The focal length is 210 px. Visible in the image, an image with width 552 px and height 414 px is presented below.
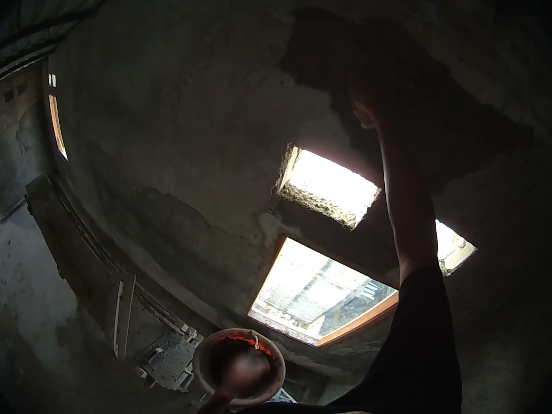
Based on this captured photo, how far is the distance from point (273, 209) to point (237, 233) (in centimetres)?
27.8

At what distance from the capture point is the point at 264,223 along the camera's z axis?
3.016 ft

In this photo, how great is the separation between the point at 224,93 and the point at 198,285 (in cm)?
157.1

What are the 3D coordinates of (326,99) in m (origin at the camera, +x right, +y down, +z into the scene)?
(0.141, -0.296, 0.525)

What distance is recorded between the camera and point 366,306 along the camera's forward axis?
1118 millimetres

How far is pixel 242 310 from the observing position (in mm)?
1593

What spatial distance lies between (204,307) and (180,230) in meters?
1.214

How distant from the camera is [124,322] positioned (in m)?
0.783

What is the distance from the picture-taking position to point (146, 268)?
2.162m

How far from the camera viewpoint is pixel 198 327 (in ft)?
7.735

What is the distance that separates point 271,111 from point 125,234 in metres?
2.192

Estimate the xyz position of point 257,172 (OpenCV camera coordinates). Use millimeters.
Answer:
(-68, -129, 775)

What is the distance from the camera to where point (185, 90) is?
26.35 inches

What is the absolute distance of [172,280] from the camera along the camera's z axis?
74.94 inches

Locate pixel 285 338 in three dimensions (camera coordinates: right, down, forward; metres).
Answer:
(0.090, 1.135, 1.585)

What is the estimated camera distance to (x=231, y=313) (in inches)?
69.60

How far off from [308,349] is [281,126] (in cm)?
184.6

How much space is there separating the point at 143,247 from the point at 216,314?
40.69 inches
